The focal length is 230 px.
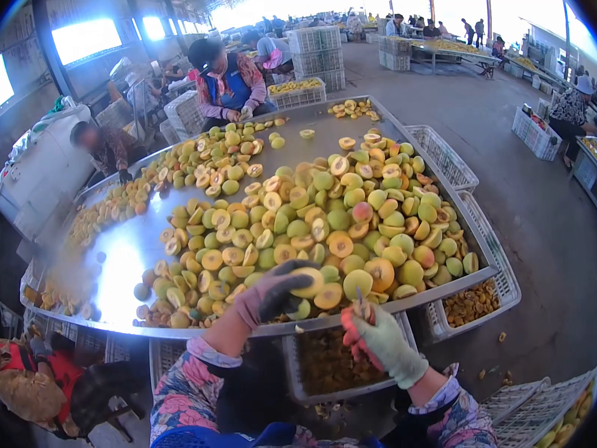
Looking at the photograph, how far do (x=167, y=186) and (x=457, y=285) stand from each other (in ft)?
3.973

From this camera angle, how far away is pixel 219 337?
31.3 centimetres

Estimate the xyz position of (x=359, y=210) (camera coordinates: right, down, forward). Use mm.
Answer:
(157, -35, 573)

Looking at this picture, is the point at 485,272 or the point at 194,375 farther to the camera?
the point at 485,272

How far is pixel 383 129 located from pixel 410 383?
980 millimetres

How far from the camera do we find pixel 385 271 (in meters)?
0.458

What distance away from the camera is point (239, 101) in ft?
3.952

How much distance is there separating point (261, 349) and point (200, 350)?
52.3 cm

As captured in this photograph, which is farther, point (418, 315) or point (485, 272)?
point (418, 315)

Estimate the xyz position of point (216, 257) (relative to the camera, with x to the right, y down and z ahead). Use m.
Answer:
(-0.227, 0.094, 0.603)

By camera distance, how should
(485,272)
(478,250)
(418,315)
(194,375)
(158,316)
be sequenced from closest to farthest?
(194,375)
(485,272)
(478,250)
(158,316)
(418,315)

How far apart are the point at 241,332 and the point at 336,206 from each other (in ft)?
1.463

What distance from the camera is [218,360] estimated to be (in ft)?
0.957

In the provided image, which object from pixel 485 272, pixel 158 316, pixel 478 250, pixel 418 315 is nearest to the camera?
pixel 485 272

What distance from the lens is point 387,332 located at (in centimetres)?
29.4

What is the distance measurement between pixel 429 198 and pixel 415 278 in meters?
0.232

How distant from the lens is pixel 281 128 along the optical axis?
1.097 meters

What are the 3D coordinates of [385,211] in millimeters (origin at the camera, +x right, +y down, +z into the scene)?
(225, -33, 565)

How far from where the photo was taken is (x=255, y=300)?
0.341m

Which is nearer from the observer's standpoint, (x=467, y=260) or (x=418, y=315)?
(x=467, y=260)

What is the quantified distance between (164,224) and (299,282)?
765 millimetres

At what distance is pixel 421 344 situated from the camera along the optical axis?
28.50 inches

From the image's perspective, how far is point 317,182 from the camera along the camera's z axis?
664 millimetres
